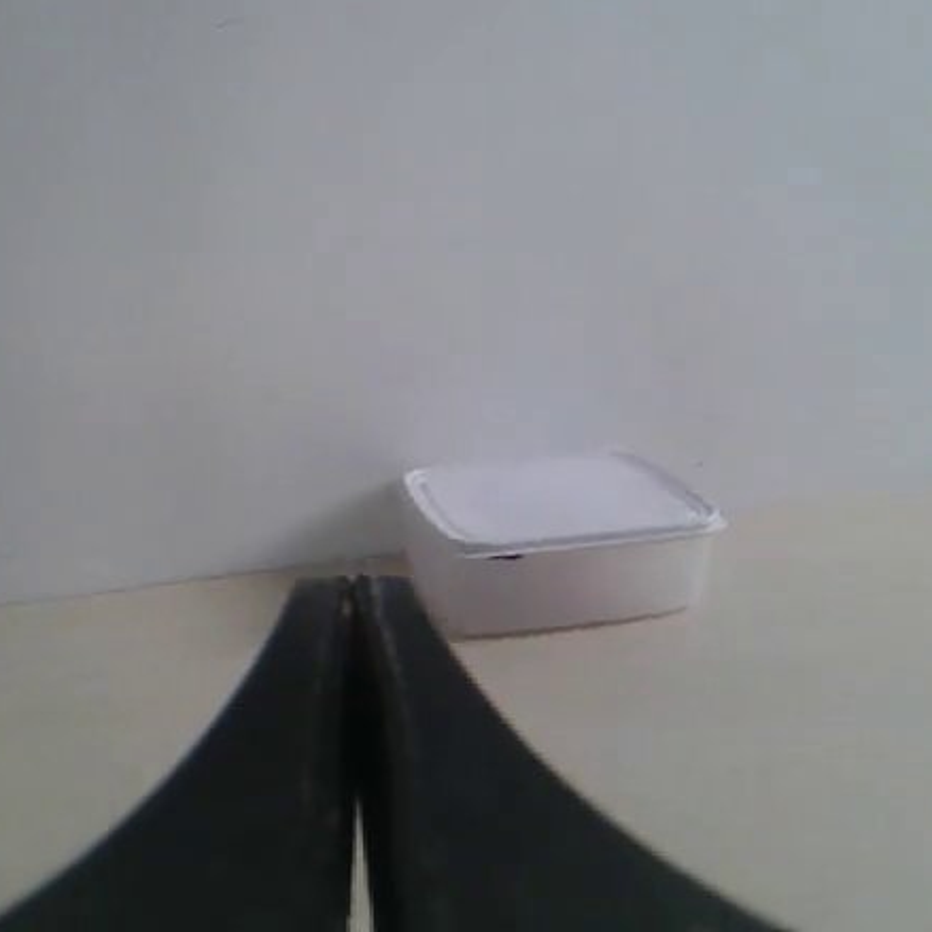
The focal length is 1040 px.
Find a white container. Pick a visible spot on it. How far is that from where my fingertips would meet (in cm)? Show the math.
Where the fingertips would meet: at (356, 653), depth ≈ 12.0 cm
White container: at (574, 540), depth ≈ 62.6 cm
Forward = object depth - fingertip depth = 62.6 - 12.0 = 50.6 cm
Right of the fingertips ≈ 13.7 cm
Down from the fingertips ≈ 6.7 cm
Distance = √(forward² + right² + down²) = √(50.6² + 13.7² + 6.7²) = 52.8 cm
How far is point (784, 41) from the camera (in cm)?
69.6
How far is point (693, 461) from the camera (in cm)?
78.9
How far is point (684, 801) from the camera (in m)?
0.49
